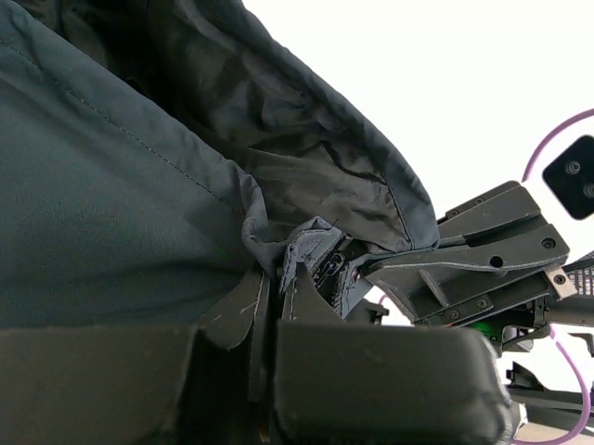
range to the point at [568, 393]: 18.1 inches
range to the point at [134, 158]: 5.9 inches
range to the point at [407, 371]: 1.2 inches
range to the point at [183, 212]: 6.0 inches
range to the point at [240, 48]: 7.2 inches
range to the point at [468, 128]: 25.9 inches
